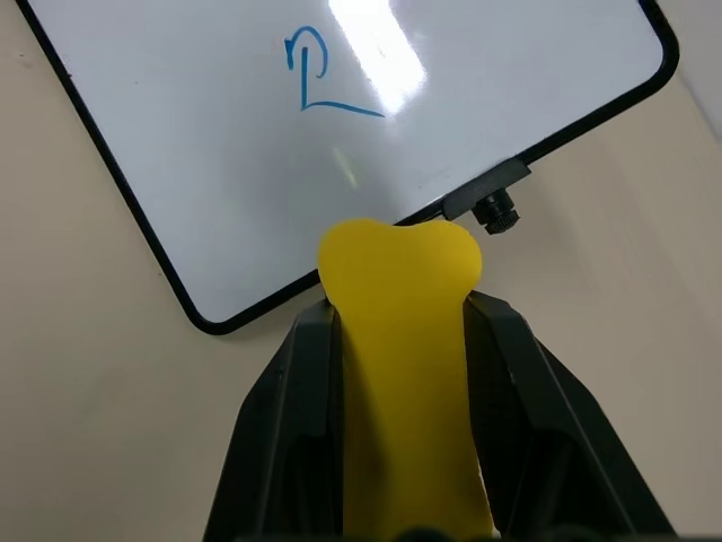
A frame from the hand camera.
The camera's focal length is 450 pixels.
Tell me the distance between the camera and the eraser at x=401, y=340. Use cm. Round it. ~9 cm
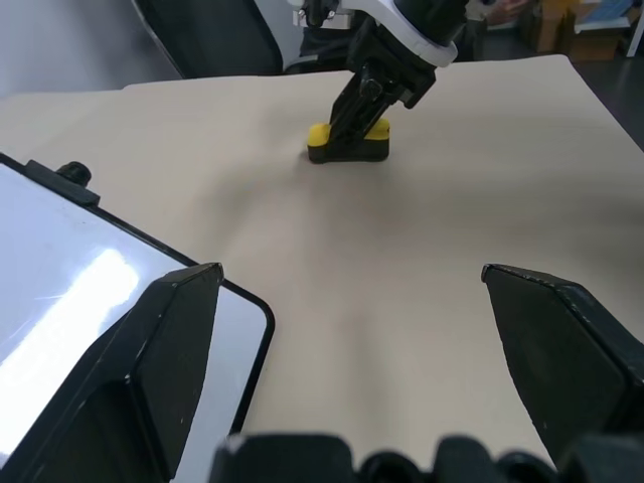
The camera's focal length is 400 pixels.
Tell me the distance between the camera and the eraser at x=376, y=150. Use cm. Round it. ~34 cm
